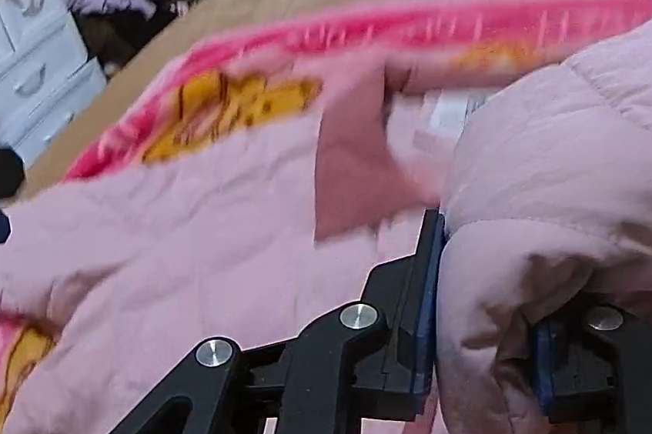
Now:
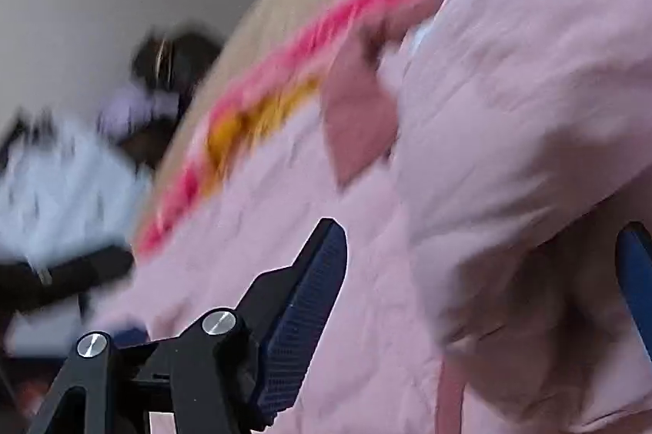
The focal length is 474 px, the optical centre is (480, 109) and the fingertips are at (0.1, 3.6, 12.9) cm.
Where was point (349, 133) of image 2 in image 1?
[342, 184]
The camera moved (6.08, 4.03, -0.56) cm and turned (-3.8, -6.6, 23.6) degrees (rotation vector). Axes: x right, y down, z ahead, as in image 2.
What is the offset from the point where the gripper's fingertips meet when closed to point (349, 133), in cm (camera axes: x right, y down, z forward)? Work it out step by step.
Same point in image 1: (342, 184)
Lens distortion: small
Without the rotation = (342, 184) rotated by (3.8, 6.6, -23.6) degrees = (433, 188)
Shift in x = 433 − 349 = 84 px
Pixels from centre = 433 − 480 = -47 px
Depth = (focal length × move right − pixels from centre × move ahead) ÷ shift = (474 × 6.08 − (-47) × (-0.56)) ÷ 84 = (2881.92 − 26.32) ÷ 84 = 2855.6 ÷ 84 = 34.0 cm
Right of the camera ≈ -9.7 cm
Down from the camera ≈ 1.8 cm
From the fingertips = (right, down, depth) − fingertips = (-9.7, 1.8, 34.0) − (0.1, 3.6, 12.9) = (-9.8, -1.8, 21.1) cm
Between the fingers? no
